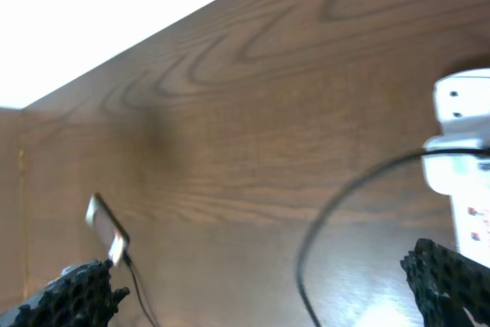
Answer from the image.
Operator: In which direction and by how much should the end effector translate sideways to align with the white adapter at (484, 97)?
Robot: It comes to 7.9 inches to the right.
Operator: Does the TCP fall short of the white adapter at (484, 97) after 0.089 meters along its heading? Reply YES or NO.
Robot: YES
